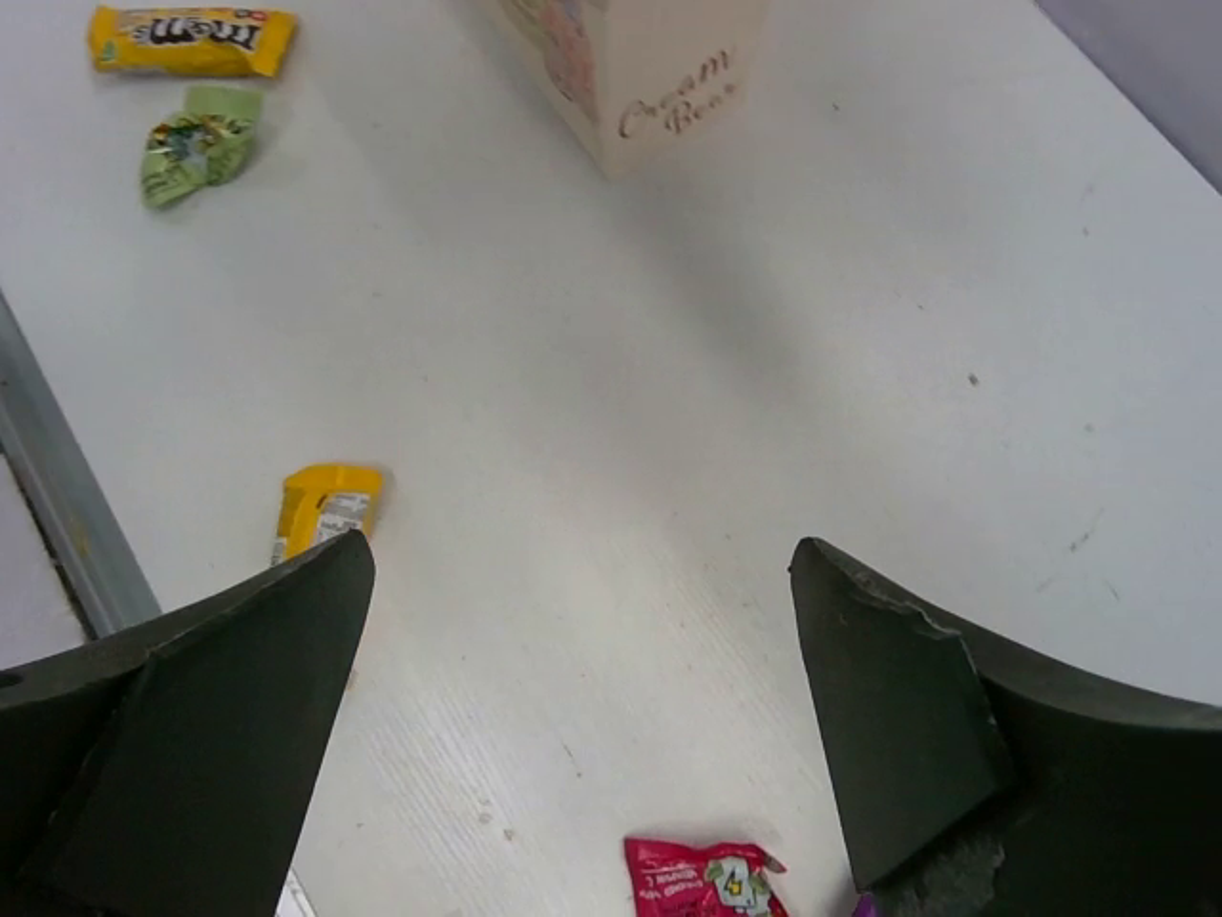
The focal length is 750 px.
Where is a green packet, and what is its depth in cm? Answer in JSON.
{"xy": [197, 148], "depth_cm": 48.0}
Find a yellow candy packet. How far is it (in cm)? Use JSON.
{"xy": [193, 39], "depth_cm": 49.3}
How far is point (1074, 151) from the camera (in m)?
0.49
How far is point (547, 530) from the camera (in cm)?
43.7
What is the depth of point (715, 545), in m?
0.43
